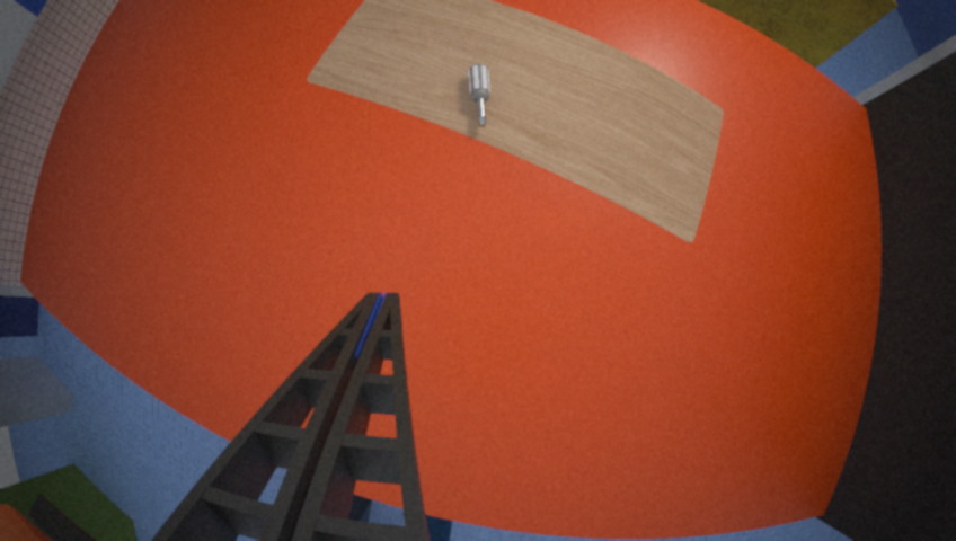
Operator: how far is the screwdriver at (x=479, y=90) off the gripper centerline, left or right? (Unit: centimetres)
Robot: 3.3 centimetres to the right
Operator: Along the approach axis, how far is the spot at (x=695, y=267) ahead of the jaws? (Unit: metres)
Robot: 0.231 metres
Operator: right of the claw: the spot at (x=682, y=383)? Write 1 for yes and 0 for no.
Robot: 1
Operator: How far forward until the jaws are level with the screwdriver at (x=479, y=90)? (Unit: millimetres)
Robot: 318 millimetres
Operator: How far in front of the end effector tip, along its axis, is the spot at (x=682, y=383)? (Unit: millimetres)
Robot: 161 millimetres
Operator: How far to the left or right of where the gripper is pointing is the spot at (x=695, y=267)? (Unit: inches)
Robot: 10.9 inches to the right
